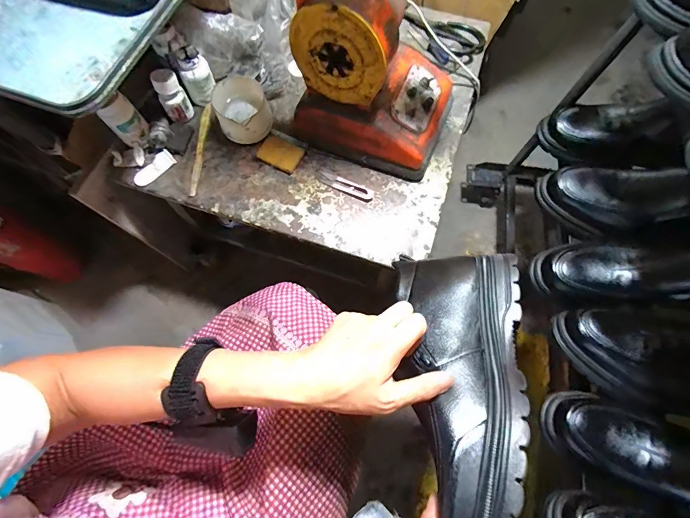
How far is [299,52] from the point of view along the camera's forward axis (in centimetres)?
43.7

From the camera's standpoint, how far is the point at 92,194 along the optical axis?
1.836 feet

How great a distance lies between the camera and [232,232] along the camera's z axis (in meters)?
0.814

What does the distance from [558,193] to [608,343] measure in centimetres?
24.7

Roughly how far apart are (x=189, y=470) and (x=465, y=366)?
1.041ft

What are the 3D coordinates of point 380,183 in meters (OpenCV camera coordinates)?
(0.061, -0.128, 0.559)

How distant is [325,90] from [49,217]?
0.919m

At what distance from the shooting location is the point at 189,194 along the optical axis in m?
0.543

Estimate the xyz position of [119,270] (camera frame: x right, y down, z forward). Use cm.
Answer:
(-61.0, 3.2, 89.0)

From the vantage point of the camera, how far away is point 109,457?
1.230 ft

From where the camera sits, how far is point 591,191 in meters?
0.518

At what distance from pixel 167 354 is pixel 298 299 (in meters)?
0.182

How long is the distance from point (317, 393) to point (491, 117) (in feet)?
3.746

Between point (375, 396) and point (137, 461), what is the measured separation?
0.980 ft

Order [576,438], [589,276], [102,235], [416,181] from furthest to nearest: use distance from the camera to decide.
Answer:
[102,235] → [416,181] → [589,276] → [576,438]

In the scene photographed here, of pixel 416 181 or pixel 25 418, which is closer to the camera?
pixel 25 418

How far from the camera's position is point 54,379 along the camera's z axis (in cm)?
25.7

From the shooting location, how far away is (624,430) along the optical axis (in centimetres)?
40.9

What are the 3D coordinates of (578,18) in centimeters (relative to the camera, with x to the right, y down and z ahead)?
(80.8, -83.3, 114.0)

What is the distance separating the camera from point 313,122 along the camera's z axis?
0.539m

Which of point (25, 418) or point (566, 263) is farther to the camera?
point (566, 263)

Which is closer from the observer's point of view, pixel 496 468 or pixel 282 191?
pixel 496 468

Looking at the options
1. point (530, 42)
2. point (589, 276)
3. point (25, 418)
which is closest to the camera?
point (25, 418)
